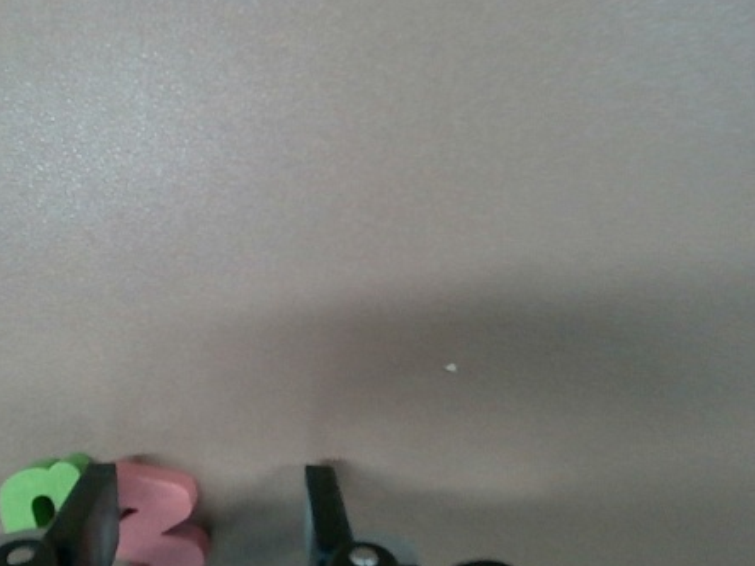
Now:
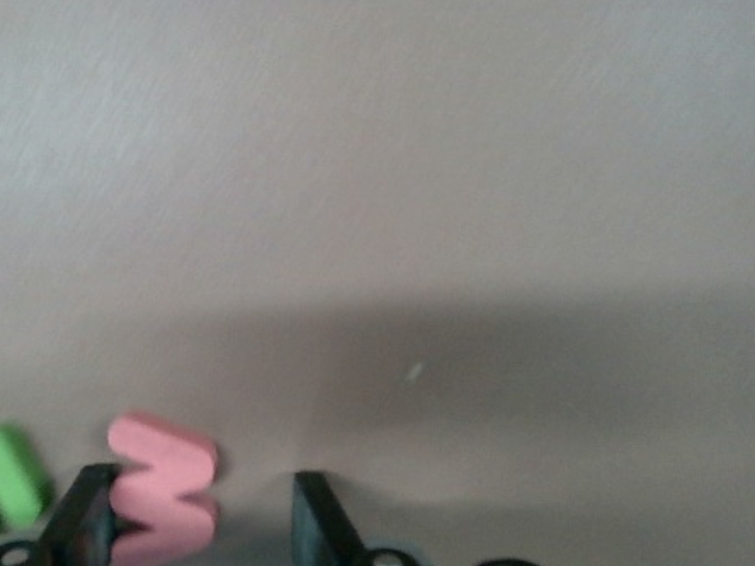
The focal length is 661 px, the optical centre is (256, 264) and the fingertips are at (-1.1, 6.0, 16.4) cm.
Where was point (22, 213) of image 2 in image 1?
[72, 238]
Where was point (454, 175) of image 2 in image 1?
[478, 174]
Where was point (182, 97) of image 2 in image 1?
[207, 113]
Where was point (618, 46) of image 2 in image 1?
[632, 38]
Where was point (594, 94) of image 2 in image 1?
[612, 86]
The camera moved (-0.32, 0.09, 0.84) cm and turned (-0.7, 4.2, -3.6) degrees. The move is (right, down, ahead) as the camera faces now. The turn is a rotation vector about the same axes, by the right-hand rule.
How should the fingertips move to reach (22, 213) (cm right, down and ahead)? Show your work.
In image 1: (72, 238)
Lens distortion: small
Corrected for the turn = (72, 238) rotated by (0.7, -4.2, 3.6) degrees = (21, 216)
Parallax in y = 216 - 213 = 3 px, too small to triangulate
Estimated depth ~ 15.5 cm
Right of the camera = (x - centre x) * depth / focal length = (22 - 256) * 15.5 / 661 = -5.5 cm
Down from the camera = (y - centre y) * depth / focal length = (213 - 264) * 15.5 / 661 = -1.2 cm
From the fingertips = (right, down, depth) - fingertips = (-5.5, -1.2, 15.5) - (-1.1, 6.0, 16.4) = (-4.4, -7.2, -0.9) cm
Between the fingers? no
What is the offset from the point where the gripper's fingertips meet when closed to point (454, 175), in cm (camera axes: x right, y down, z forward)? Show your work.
In image 1: (478, 174)
Lens distortion: small
Corrected for the turn = (478, 174) rotated by (0.7, -4.2, 3.6) degrees = (431, 180)
Parallax in x = 431 - 454 = -23 px
Pixels from centre = 431 - 256 = 175 px
Depth = (focal length * move right - pixels from centre * move ahead) / parallax = (661 * (-0.32) - 175 * 0.84) / (-23) = (-211.52 - 147) / (-23) = -358.52 / (-23) = 15.6 cm
Right of the camera = (x - centre x) * depth / focal length = (454 - 256) * 15.6 / 661 = 4.7 cm
Down from the camera = (y - centre y) * depth / focal length = (175 - 264) * 15.6 / 661 = -2.1 cm
From the fingertips = (right, down, depth) - fingertips = (4.7, -2.1, 15.6) - (-1.1, 6.0, 16.4) = (5.8, -8.1, -0.8) cm
Between the fingers? no
